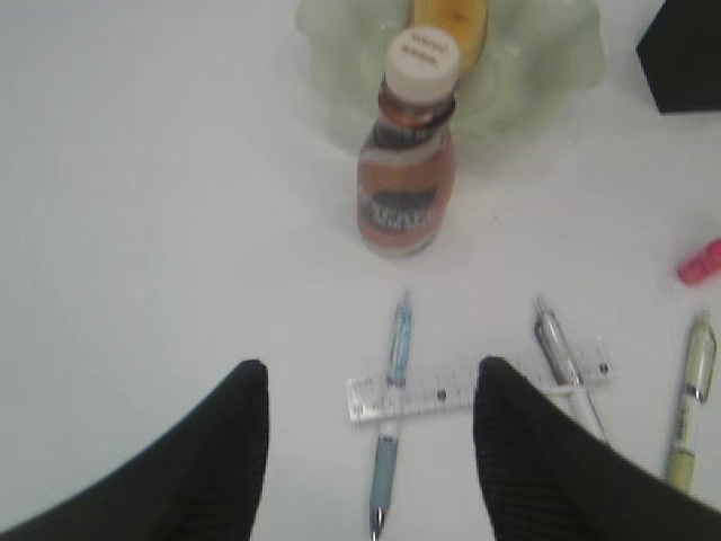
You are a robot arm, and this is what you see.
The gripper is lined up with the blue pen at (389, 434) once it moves 1.2 centimeters right and 14.0 centimeters down.
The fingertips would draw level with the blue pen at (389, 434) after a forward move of 16.0 centimeters.
